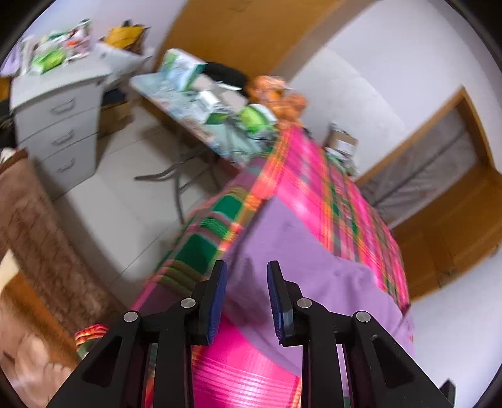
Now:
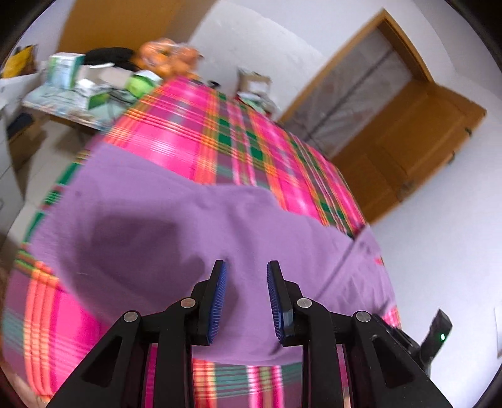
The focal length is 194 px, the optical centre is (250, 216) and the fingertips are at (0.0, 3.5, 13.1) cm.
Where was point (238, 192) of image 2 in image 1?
[354, 267]
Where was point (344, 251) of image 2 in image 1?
[397, 324]
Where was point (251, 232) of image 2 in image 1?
[360, 302]
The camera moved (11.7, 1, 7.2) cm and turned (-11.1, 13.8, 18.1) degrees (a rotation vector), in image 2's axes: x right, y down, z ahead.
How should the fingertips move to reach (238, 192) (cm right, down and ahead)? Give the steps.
Same point in image 1: (354, 267)
Lens distortion: too large to triangulate
Depth by eye ≈ 22.1 cm
Right of the camera = (x − centre x) × depth ÷ focal length = (238 − 250) × 22.1 ÷ 194 = -1.4 cm
Down from the camera = (y − centre y) × depth ÷ focal length = (192 − 216) × 22.1 ÷ 194 = -2.7 cm
From the fingertips = (right, down, depth) − fingertips = (-1.4, -2.7, 22.1) − (0.0, 3.5, 13.1) = (-1.4, -6.2, 9.0) cm
Is that point where the fingertips would close? no
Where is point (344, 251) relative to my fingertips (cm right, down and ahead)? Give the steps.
Same point in image 1: (397, 324)
Lens distortion: too large to triangulate
Depth by eye ≈ 29.9 cm
Right of the camera ≈ 16.0 cm
Down from the camera ≈ 6.1 cm
From the fingertips = (right, down, depth) − fingertips = (16.0, 6.1, 29.9) − (0.0, 3.5, 13.1) = (16.0, 2.6, 16.8) cm
Is that point where the fingertips would close? no
